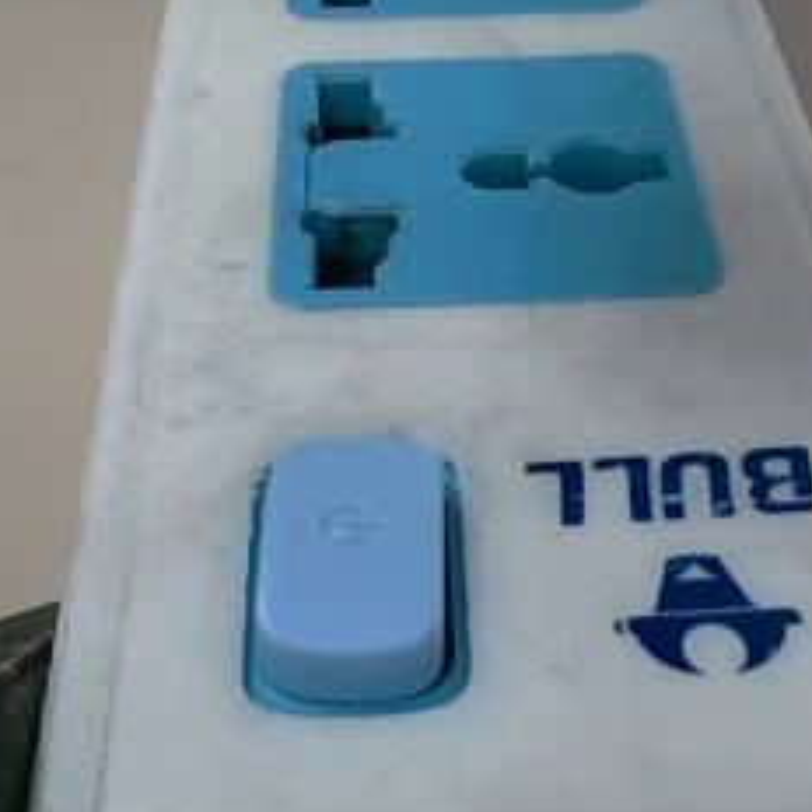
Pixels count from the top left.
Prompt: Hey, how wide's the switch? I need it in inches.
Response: In reality, the switch is 0.4 inches wide.

